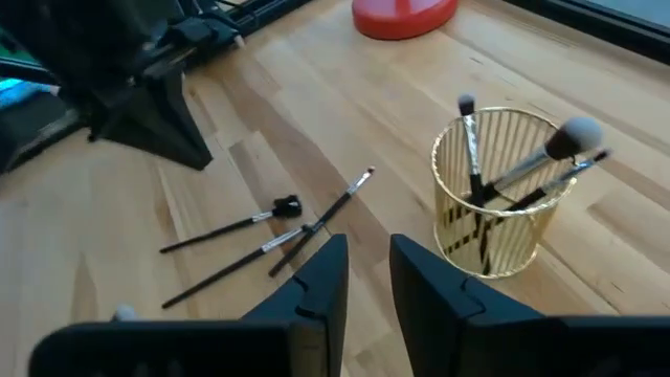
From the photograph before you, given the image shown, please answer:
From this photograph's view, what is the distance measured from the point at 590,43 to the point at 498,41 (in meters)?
0.093

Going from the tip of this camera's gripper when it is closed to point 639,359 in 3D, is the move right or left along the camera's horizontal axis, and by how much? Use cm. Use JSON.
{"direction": "right", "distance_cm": 2.1}

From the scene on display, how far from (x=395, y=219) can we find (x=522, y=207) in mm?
124

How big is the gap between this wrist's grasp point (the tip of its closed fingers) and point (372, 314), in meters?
0.171

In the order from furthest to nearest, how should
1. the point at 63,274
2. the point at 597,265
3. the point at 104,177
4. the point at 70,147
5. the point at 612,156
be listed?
the point at 70,147 → the point at 104,177 → the point at 63,274 → the point at 612,156 → the point at 597,265

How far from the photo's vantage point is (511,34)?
405 mm

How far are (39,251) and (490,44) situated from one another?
579mm

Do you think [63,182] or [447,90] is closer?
[447,90]

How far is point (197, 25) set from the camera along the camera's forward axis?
291 millimetres

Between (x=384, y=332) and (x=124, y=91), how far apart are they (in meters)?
0.250

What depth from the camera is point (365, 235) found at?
0.301 m

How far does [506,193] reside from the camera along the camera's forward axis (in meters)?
0.272

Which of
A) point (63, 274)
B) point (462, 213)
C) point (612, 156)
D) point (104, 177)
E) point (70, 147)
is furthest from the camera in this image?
point (70, 147)

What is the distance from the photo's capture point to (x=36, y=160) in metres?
0.490

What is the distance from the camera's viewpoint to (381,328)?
10.01 inches

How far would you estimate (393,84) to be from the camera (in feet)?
1.328

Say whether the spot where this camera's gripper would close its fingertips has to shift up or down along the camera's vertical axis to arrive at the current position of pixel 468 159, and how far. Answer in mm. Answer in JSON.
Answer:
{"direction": "up", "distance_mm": 38}

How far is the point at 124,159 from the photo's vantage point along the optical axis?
443mm

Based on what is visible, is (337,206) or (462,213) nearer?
(462,213)

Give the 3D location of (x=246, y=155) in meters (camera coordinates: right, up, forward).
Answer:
(-0.111, 0.039, 0.394)

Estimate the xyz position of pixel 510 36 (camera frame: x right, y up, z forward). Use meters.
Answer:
(0.201, 0.183, 0.403)

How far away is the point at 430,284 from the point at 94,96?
0.242 m

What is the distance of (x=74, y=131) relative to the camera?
0.510 m

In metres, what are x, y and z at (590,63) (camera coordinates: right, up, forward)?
(0.260, 0.132, 0.351)

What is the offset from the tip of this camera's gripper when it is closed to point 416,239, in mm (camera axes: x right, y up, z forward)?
(52, -24, 179)

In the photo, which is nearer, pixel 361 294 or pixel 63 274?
pixel 361 294

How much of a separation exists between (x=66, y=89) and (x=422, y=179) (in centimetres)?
28.2
